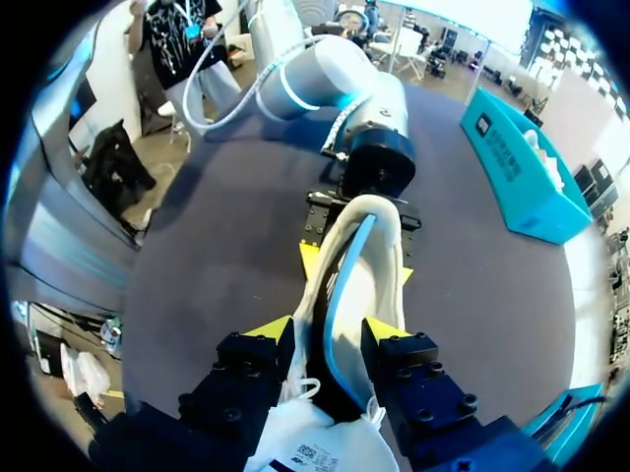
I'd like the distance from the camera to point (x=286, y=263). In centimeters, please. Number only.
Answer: 24.5
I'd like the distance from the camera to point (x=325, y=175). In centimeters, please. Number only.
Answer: 30.7
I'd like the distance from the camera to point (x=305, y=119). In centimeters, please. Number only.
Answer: 37.7
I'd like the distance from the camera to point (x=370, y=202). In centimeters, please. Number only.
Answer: 14.2
